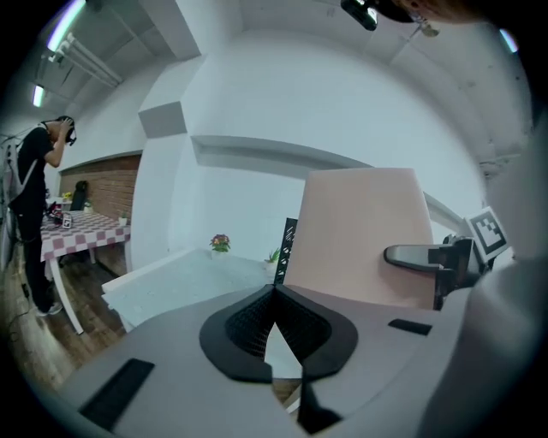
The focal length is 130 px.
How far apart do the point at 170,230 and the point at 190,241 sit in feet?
0.65

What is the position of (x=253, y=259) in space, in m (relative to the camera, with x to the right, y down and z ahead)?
(-0.130, 0.267, 0.831)

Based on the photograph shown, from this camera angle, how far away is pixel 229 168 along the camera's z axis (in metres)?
0.82

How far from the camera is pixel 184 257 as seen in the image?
627 millimetres

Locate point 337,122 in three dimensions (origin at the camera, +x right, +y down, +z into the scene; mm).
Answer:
(405, -611, 650)

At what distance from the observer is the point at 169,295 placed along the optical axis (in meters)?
0.32

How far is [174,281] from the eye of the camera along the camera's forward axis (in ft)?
1.33

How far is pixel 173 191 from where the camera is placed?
645 mm

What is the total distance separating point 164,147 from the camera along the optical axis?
0.63 metres

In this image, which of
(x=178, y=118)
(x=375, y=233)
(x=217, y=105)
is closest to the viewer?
(x=375, y=233)

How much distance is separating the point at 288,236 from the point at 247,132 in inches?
24.76

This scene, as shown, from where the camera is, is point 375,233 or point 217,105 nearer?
point 375,233

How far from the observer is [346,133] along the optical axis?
0.66 metres

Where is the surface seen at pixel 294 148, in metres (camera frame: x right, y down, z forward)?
(0.129, -0.426, 0.709)

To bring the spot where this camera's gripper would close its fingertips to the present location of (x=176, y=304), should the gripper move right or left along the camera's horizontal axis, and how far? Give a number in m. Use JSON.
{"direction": "left", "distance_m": 0.307}

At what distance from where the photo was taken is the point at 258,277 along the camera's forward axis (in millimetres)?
594

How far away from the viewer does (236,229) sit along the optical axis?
2.750 feet

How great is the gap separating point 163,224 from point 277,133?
869mm

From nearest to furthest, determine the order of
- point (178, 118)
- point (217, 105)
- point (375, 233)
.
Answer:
point (375, 233), point (178, 118), point (217, 105)

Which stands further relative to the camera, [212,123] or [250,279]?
[212,123]

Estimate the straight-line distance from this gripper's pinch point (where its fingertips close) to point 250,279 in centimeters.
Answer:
52.1

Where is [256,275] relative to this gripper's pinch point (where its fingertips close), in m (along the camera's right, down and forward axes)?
(-0.092, 0.228, 0.500)

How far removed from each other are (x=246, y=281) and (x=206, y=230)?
494 millimetres

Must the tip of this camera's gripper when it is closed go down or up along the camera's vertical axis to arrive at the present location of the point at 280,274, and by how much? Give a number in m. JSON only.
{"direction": "down", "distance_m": 0.181}

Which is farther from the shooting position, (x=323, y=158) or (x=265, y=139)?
(x=323, y=158)

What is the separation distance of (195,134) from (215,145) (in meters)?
0.16

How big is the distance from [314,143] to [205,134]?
0.66 meters
